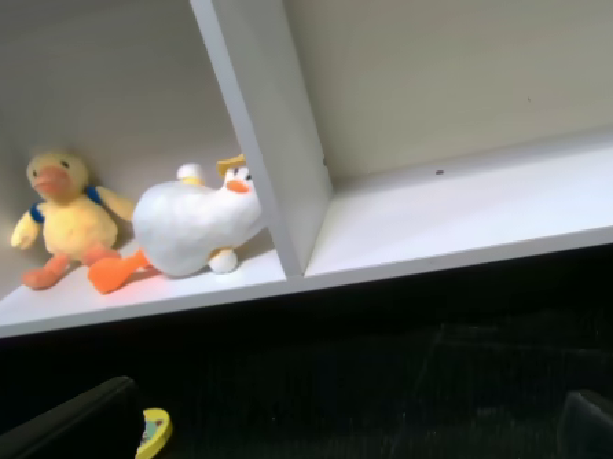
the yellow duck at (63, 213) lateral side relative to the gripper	left
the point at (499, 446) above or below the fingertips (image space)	below
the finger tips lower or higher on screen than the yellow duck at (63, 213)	lower
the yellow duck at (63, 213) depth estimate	43.0 cm
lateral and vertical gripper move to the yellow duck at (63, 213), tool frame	left 28.7 cm and down 9.8 cm
